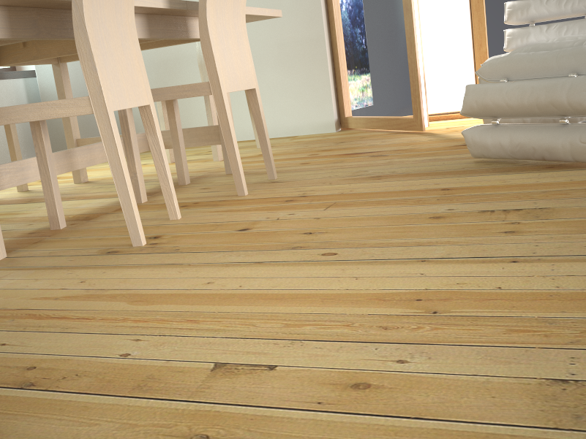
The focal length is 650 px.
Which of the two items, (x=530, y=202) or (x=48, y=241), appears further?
(x=48, y=241)

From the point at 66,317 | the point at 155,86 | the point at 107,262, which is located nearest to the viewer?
the point at 66,317

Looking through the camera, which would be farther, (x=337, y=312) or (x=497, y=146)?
(x=497, y=146)

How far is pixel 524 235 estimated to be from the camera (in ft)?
4.87

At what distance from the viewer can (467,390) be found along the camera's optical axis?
848mm

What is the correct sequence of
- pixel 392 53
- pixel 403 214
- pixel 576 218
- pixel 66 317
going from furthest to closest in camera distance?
pixel 392 53, pixel 403 214, pixel 576 218, pixel 66 317

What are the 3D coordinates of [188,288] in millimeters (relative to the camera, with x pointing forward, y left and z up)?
(1412, 227, -150)

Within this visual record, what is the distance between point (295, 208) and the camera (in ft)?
6.88

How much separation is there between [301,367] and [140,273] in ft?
2.36

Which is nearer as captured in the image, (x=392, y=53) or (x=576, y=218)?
(x=576, y=218)

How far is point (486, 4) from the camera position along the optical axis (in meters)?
4.00

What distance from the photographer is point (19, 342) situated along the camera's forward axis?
4.01ft

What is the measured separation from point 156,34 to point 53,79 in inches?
93.3

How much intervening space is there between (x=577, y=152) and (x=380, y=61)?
1.96 m

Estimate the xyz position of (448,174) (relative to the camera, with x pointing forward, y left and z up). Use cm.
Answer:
(235, -56, 16)

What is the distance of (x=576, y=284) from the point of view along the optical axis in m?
1.16

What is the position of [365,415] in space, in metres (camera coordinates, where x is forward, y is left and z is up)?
(0.82, -0.09, -0.24)

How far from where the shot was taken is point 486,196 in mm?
1918

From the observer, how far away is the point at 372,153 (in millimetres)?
3127

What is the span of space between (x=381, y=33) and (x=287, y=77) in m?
0.82

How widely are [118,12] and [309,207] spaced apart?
0.84 meters

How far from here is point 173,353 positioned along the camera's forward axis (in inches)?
42.7

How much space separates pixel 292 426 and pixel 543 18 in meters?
3.29
